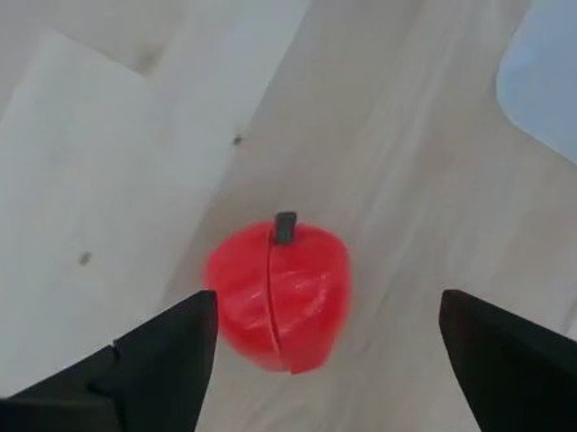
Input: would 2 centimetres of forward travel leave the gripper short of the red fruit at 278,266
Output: yes
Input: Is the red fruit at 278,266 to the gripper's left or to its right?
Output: left
